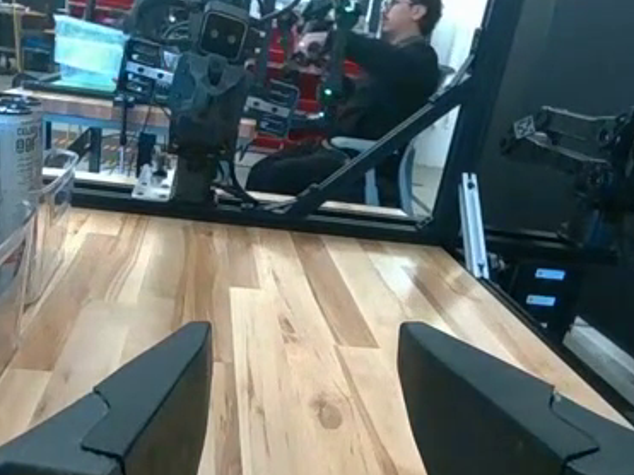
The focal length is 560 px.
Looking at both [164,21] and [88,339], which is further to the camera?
[164,21]

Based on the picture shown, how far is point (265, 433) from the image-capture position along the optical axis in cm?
35.9

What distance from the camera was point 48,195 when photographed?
47.9cm

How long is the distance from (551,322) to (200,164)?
1.895 ft

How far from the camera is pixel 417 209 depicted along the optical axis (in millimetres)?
853

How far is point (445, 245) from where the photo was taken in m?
0.802

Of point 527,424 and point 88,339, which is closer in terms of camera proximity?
point 527,424

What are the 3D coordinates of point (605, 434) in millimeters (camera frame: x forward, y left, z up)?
(66, -33, -23)

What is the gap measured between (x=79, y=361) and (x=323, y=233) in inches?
17.12

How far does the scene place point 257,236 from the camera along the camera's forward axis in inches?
28.24

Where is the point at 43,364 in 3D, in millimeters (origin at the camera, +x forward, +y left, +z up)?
(378, 197, -92)

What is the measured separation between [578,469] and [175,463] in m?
0.050

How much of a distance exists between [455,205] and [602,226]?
24.4 cm

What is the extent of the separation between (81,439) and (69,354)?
379mm

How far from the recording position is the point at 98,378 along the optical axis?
376mm

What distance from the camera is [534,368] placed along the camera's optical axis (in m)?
0.511

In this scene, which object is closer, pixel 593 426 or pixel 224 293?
pixel 593 426

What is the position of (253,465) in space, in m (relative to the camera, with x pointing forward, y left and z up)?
(0.328, 0.039, -0.138)

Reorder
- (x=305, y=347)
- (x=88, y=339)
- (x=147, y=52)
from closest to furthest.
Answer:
1. (x=88, y=339)
2. (x=305, y=347)
3. (x=147, y=52)

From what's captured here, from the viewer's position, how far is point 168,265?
580 millimetres

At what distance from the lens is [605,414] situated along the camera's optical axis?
18.11 inches

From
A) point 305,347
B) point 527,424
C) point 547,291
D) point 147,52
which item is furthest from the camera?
point 547,291

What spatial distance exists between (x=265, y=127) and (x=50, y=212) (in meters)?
0.237
